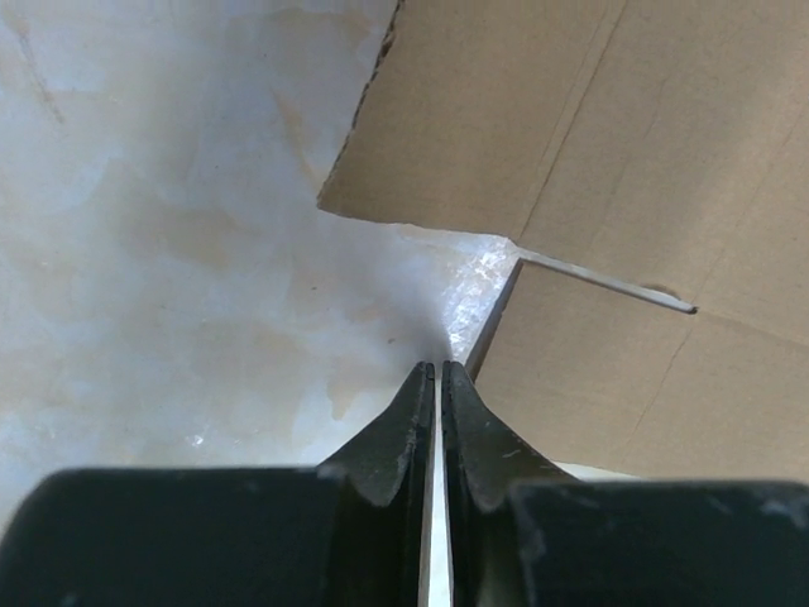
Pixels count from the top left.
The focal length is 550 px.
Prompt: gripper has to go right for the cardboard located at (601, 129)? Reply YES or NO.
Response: YES

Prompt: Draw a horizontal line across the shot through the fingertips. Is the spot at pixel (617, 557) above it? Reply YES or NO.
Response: NO.

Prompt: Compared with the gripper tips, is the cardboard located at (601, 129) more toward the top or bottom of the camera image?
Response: Top.

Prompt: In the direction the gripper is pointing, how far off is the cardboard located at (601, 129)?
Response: Approx. 3.6 centimeters.

